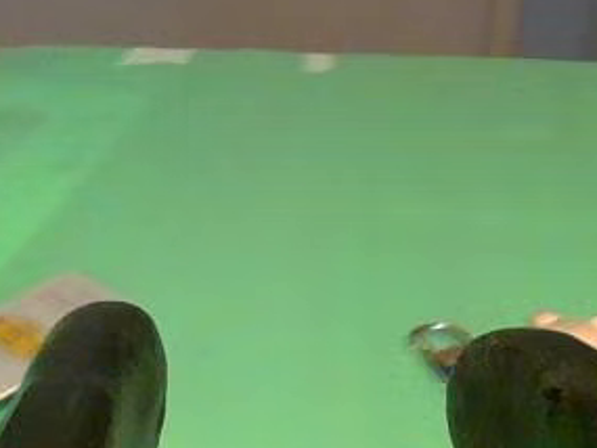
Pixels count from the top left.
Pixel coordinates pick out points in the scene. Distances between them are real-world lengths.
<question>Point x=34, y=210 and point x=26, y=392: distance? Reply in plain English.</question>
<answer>A straight line from point x=34, y=210 to point x=26, y=392 would be 15 inches long.</answer>
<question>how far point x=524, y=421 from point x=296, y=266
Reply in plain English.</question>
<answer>The distance separating point x=524, y=421 and point x=296, y=266 is roughly 13 inches.</answer>
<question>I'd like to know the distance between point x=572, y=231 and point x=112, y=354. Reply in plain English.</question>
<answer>Going straight from point x=572, y=231 to point x=112, y=354 covers 15 inches.</answer>
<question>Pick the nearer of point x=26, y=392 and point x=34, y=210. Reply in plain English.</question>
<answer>Between point x=26, y=392 and point x=34, y=210, the lens is nearest to point x=26, y=392.</answer>
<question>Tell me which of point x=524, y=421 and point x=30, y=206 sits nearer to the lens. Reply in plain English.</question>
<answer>Of point x=524, y=421 and point x=30, y=206, the shallower in depth is point x=524, y=421.</answer>
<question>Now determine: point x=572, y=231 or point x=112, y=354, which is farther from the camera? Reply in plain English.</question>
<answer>Comparing how far point x=572, y=231 and point x=112, y=354 are from the camera, the farther is point x=572, y=231.</answer>
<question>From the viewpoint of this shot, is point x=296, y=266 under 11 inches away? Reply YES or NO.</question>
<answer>NO</answer>
